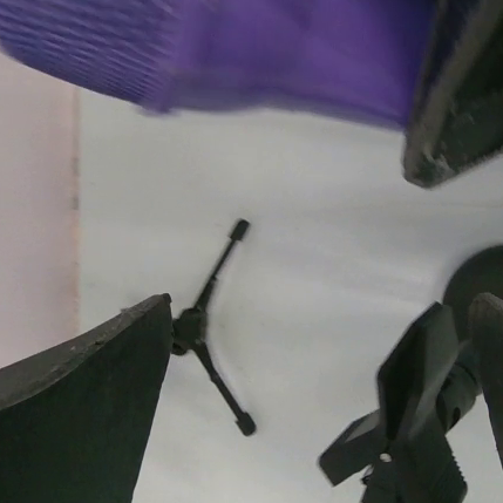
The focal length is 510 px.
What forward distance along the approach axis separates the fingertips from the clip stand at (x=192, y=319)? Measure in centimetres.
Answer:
17.8 cm
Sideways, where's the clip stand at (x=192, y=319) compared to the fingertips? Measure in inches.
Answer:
left by 5.1 in
